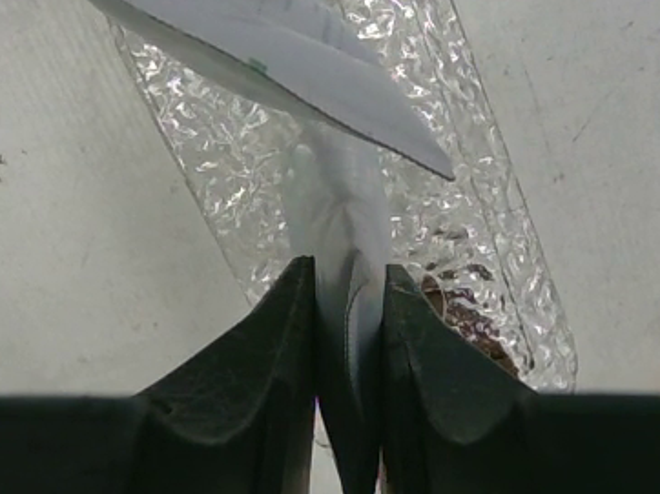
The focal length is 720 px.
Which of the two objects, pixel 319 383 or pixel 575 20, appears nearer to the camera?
pixel 319 383

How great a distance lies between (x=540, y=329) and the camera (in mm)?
310

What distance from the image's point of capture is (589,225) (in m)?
0.293

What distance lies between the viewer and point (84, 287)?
0.290 meters

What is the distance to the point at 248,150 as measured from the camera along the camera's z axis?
0.885ft

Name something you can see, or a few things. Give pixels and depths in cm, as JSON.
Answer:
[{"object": "toothpaste", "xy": [272, 62], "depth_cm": 8.8}]

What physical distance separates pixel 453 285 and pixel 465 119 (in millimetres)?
69

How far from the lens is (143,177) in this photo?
27.4cm

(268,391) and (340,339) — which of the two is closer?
(268,391)

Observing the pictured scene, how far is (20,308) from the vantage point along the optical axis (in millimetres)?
292

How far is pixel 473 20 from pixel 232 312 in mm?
149

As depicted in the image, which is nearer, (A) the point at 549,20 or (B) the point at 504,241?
(A) the point at 549,20

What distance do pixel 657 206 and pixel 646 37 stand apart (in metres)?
0.071

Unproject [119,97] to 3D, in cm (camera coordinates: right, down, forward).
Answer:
(-7.7, -5.5, 26.2)

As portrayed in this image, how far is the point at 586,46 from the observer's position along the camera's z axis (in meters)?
0.264

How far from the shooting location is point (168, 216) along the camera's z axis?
0.921 ft

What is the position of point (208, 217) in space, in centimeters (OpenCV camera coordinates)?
(-4.7, -1.2, 28.1)
